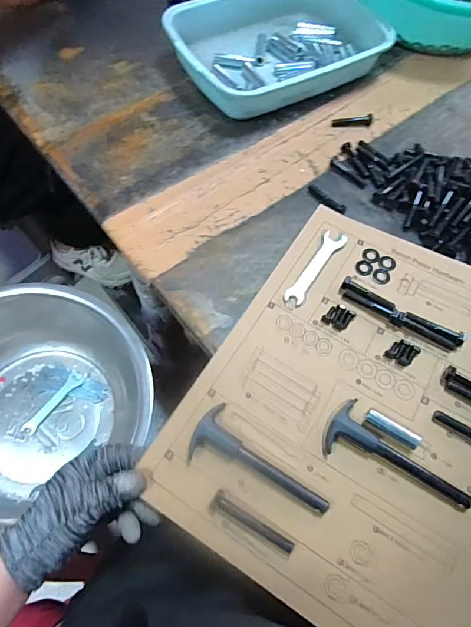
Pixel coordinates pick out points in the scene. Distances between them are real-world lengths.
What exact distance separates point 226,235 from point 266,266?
0.067 m

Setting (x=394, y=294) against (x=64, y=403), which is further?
(x=64, y=403)

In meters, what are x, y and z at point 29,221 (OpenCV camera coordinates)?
(-0.558, -0.250, 1.069)

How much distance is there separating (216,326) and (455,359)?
25.0 cm

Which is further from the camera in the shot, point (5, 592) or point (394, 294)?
point (394, 294)

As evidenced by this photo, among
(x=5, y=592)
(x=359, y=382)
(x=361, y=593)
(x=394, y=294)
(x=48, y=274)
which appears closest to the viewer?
(x=5, y=592)

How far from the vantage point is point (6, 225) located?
3.653 ft

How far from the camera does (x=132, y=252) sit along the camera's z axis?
0.482m

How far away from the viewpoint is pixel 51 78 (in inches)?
25.49

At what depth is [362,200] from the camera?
541 mm

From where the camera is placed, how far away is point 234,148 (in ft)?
1.896

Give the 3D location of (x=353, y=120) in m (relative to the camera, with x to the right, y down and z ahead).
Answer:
(0.183, -0.299, 0.621)

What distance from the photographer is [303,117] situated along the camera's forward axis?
62.3 cm

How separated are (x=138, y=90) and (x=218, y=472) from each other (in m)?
0.578

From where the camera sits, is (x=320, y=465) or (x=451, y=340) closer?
(x=320, y=465)

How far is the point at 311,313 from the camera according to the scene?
430 mm

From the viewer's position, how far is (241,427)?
37.1 centimetres

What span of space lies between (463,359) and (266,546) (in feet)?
0.872

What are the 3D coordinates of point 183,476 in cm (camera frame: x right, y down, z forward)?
(-4.6, 14.4, 35.0)

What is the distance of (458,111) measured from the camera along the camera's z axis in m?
0.639

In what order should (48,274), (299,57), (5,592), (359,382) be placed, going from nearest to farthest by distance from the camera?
1. (5,592)
2. (359,382)
3. (299,57)
4. (48,274)

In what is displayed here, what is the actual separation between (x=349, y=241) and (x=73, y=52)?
0.596m

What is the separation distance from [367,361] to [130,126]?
473 millimetres
